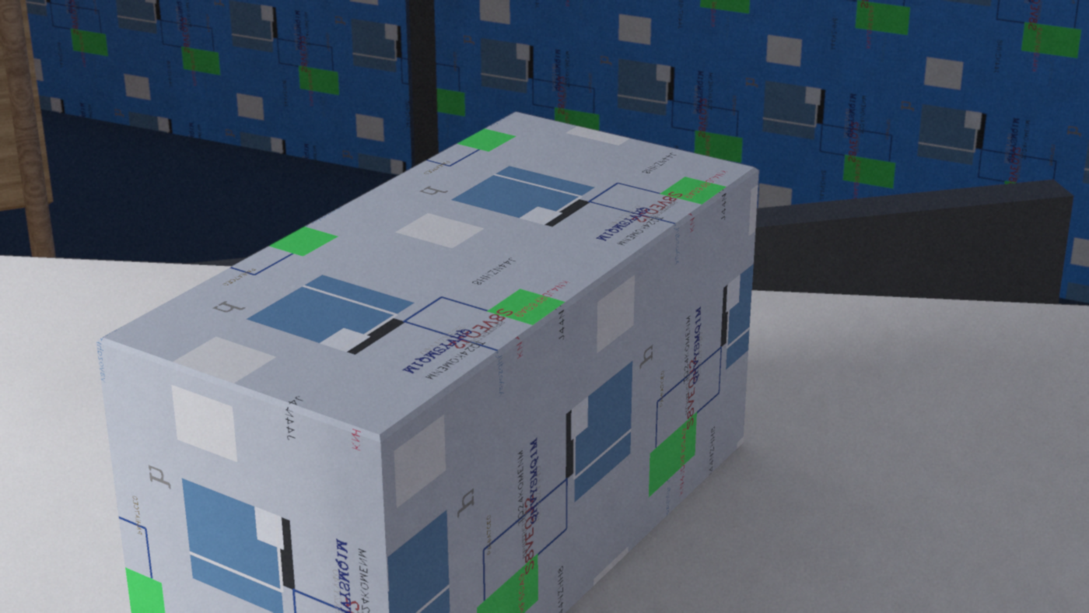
Is the box near x=441, y=385 or the spot at x=25, y=29 the nearer one? Answer in a sentence.
In the depth comparison of the box near x=441, y=385 and the spot at x=25, y=29, the closer one is the box near x=441, y=385.
Tell me the distance from the viewpoint to the spot at x=757, y=270. (Unit: centimetres) Answer in a sentence.
The estimated depth of the spot at x=757, y=270 from the camera is 81.6cm.
How far off is the spot at x=580, y=189 from whoever took this picture, in centimetres? Answer in a sentence.
Looking through the camera, the spot at x=580, y=189 is about 37.4cm away.
